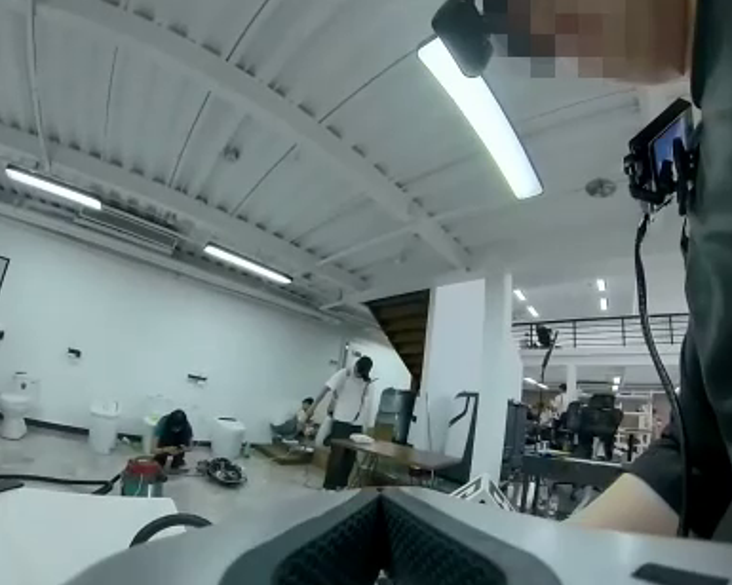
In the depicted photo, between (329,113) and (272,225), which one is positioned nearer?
(329,113)

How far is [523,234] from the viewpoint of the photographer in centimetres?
278.3

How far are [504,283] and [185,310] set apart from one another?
4473 mm

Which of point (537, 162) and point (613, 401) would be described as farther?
point (613, 401)

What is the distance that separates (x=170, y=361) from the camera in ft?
12.50

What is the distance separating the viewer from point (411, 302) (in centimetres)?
424.9

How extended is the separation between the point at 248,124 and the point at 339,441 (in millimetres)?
2725

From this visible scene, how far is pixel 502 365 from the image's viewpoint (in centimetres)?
260.2

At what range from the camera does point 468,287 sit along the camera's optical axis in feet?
12.52

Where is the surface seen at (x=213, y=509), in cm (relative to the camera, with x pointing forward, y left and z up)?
(185.8, 135.3, -180.4)

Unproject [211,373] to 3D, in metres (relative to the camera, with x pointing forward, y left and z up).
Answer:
(4.196, 2.499, -1.222)

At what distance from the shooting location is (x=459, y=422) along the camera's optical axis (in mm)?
3140

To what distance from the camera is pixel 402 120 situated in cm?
189.4

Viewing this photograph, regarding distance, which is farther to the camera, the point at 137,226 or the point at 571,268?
the point at 137,226

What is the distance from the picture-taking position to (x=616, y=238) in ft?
7.12

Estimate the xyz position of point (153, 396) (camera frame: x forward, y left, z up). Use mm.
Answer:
(3318, 2998, -1315)

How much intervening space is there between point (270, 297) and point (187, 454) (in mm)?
2812

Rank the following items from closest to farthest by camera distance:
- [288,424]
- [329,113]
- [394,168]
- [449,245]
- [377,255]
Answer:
[329,113]
[394,168]
[449,245]
[377,255]
[288,424]

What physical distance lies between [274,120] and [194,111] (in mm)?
765

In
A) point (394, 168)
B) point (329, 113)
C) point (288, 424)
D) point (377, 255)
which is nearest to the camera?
point (329, 113)

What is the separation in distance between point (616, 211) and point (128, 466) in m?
4.43

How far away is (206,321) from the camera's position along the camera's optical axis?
431.5cm

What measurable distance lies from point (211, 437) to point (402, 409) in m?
3.02
